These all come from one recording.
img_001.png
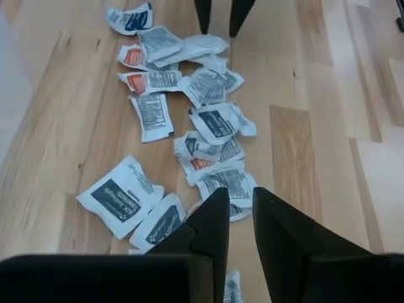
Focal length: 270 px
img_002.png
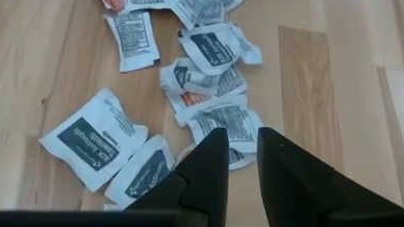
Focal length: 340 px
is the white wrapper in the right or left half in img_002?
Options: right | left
left
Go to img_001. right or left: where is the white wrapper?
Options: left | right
left
